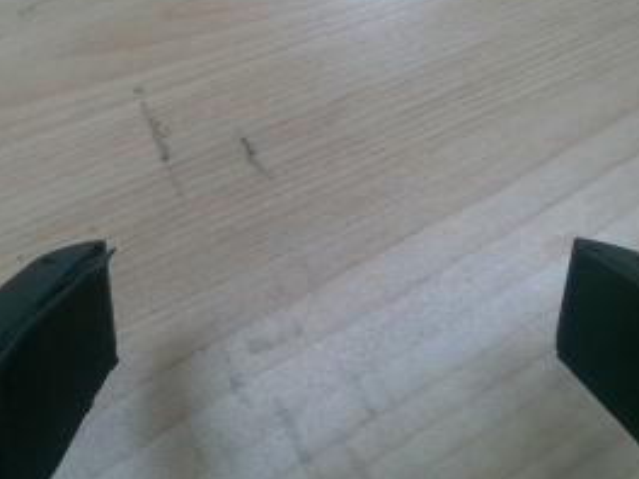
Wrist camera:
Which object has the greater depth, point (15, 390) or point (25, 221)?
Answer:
point (25, 221)
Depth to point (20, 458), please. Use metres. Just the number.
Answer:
0.063
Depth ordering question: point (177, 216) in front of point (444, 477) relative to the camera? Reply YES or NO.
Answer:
NO
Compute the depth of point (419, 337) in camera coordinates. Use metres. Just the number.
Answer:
0.116
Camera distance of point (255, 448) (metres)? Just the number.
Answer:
0.106
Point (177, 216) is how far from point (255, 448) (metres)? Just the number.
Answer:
0.059
